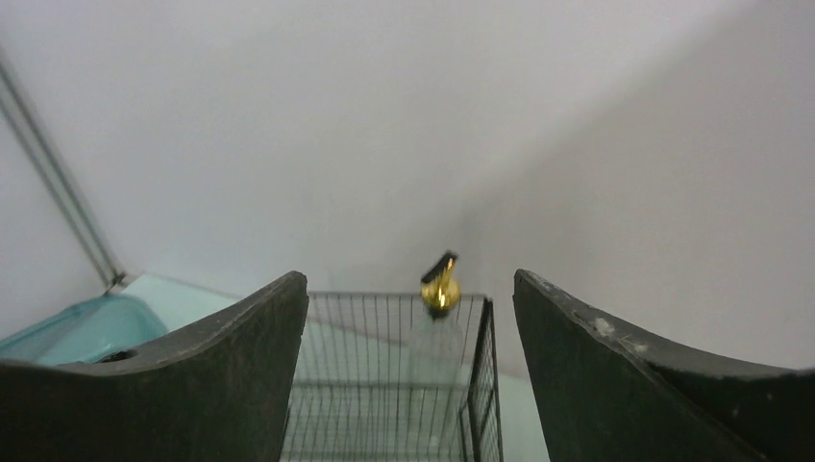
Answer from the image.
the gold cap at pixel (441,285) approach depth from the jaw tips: 11.3 centimeters
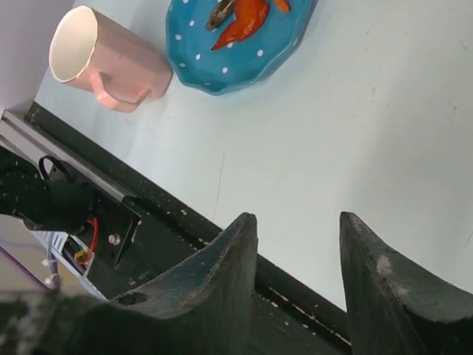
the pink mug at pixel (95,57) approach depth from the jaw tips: 26.7 centimeters
